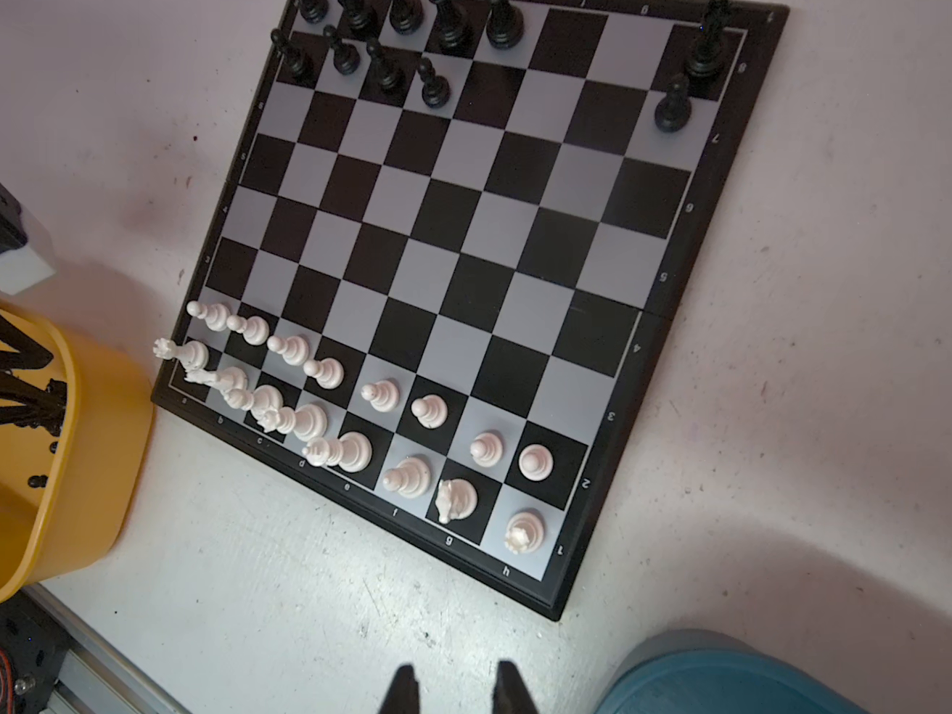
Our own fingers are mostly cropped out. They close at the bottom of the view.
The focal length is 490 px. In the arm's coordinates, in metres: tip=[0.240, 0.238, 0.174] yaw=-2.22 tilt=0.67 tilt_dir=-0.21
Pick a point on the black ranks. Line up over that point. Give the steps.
Black ranks: pixel (382, 38)
Where the gripper would land: (542, 564)
Error right in the picture ≈ -0.083 m
Error up in the picture ≈ 0.278 m
Picture right, in the arm's axes = (cos(yaw), sin(yaw)) = (cos(-2.22), sin(-2.22)) = (-0.605, -0.797)
Picture up, in the arm's axes = (-sin(yaw), cos(yaw)) = (0.797, -0.605)
Move = error right × picture right + error up × picture up = -0.083 × (-0.605, -0.797) + 0.278 × (0.797, -0.605) = (0.272, -0.102) m
Goal = tip + move = (0.240, 0.238) + (0.272, -0.102) = (0.512, 0.136) m
Distance to move = √(0.272² + (-0.102)²) = 0.290 m
Lined up to begin with (within 0.02 m)? 0.290 ≥ 0.02, so no
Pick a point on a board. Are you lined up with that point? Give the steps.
Board: pixel (458, 226)
Where the gripper would land: (542, 564)
Error right in the picture ≈ -0.039 m
Error up in the picture ≈ 0.162 m
Picture right, in the arm's axes = (cos(yaw), sin(yaw)) = (cos(-2.22), sin(-2.22)) = (-0.605, -0.797)
Picture up, in the arm's axes = (-sin(yaw), cos(yaw)) = (0.797, -0.605)
Move = error right × picture right + error up × picture up = -0.039 × (-0.605, -0.797) + 0.162 × (0.797, -0.605) = (0.153, -0.067) m
Goal = tip + move = (0.240, 0.238) + (0.153, -0.067) = (0.393, 0.171) m
Distance to move = √(0.153² + (-0.067)²) = 0.167 m
Lined up (within 0.02 m)? 0.167 ≥ 0.02, so no
